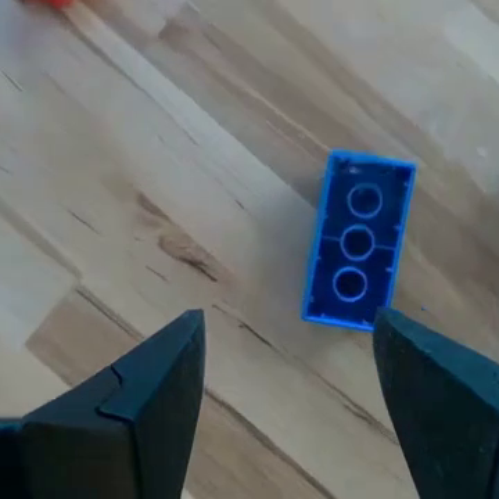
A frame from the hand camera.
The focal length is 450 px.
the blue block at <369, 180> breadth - 3.2 centimetres
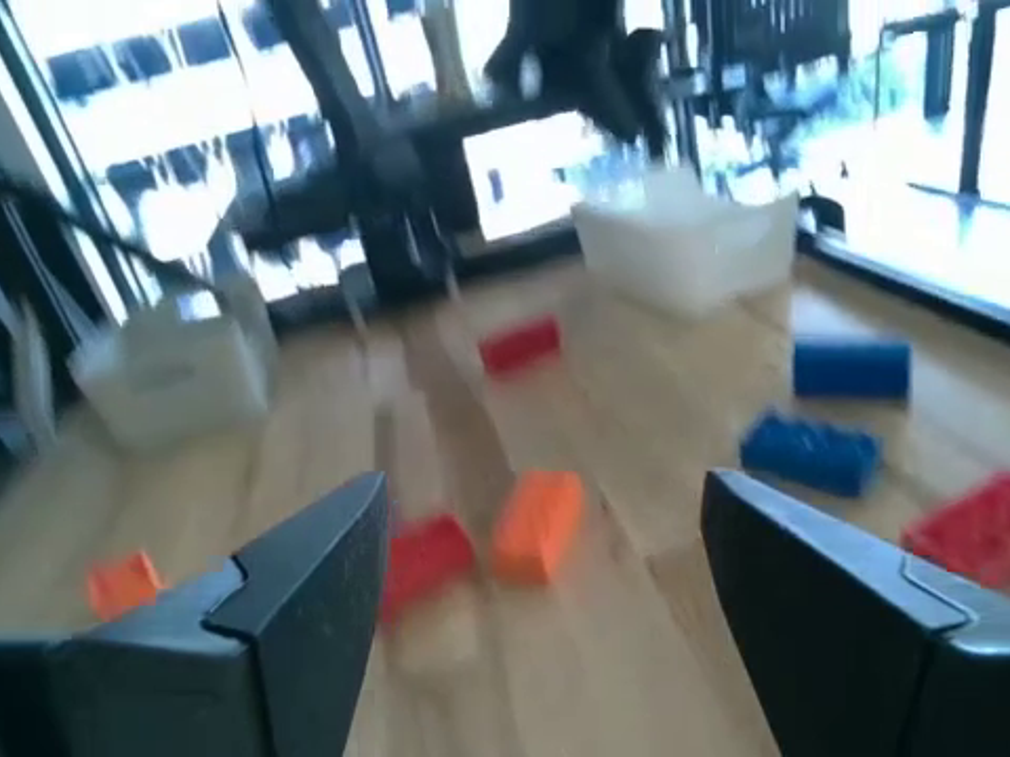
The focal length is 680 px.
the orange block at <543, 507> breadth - 3.7 centimetres
